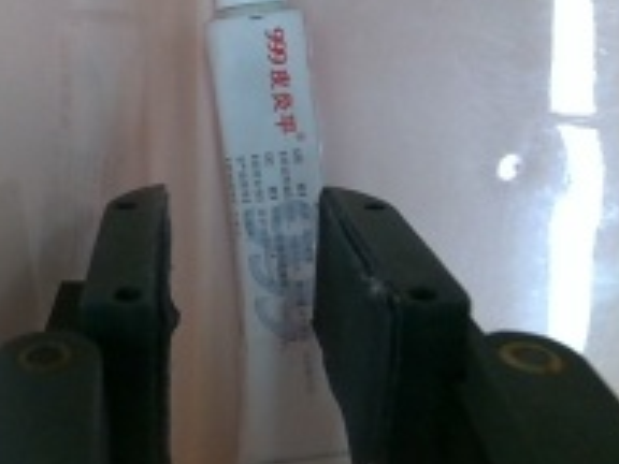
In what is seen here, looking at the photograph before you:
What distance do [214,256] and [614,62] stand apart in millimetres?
95

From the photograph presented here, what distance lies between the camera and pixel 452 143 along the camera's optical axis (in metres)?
0.164

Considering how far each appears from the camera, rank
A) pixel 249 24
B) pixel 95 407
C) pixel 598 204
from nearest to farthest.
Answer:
pixel 95 407, pixel 249 24, pixel 598 204

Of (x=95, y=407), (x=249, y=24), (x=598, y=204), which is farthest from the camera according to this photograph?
(x=598, y=204)

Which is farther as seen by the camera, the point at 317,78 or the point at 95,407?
the point at 317,78

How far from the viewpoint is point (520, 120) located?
16.1cm

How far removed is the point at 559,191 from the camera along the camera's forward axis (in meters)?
0.163

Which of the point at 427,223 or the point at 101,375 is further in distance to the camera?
the point at 427,223

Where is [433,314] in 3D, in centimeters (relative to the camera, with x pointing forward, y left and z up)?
(7.6, -1.2, -0.8)

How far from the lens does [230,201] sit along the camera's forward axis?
0.489 feet

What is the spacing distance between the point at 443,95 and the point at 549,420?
10.7 cm

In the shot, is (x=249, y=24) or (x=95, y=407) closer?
(x=95, y=407)

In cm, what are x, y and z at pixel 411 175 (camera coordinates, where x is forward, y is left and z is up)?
(16.6, -2.2, 1.3)

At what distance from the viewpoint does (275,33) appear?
0.144 meters

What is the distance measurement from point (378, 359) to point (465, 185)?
0.093m

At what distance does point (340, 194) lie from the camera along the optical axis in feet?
0.349

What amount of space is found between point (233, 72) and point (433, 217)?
0.057 metres

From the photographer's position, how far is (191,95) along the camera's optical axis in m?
0.160

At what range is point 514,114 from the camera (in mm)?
161

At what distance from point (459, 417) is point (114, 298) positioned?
1.47 inches

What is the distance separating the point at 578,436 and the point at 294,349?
98 mm

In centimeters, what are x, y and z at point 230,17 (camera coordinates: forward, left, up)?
(14.3, 1.6, 4.5)

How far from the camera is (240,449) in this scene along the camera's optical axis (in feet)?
0.551
